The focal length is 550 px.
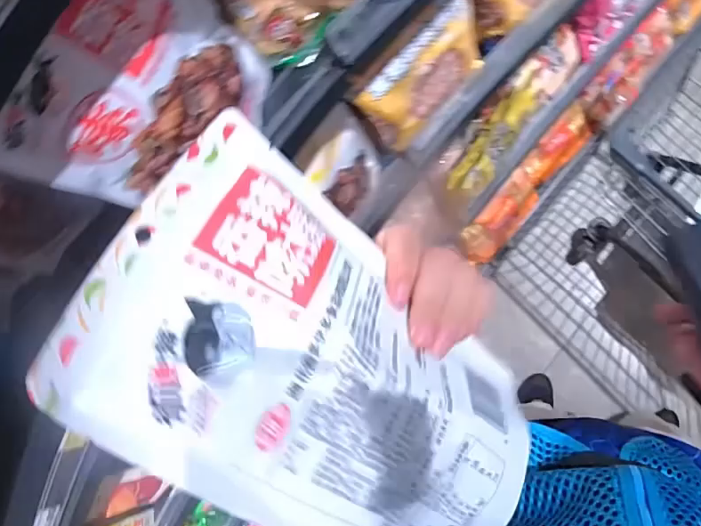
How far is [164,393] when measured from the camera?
204 millimetres

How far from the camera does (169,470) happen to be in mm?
203

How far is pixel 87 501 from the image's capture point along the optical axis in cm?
51.9

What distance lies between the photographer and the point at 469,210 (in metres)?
0.94

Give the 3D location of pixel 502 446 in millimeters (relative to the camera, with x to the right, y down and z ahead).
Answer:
(82, 100, 278)

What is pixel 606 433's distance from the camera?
0.41m

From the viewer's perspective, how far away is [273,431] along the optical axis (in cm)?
22.7

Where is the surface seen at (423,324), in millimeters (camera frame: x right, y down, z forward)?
(40, 34, 295)

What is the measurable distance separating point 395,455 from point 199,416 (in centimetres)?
9.6

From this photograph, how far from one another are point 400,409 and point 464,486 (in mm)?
60

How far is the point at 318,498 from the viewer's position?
0.764 ft

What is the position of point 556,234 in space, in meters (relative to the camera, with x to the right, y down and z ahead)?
(0.526, -0.082, 1.338)

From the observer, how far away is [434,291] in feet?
0.98

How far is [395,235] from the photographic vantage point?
12.19 inches
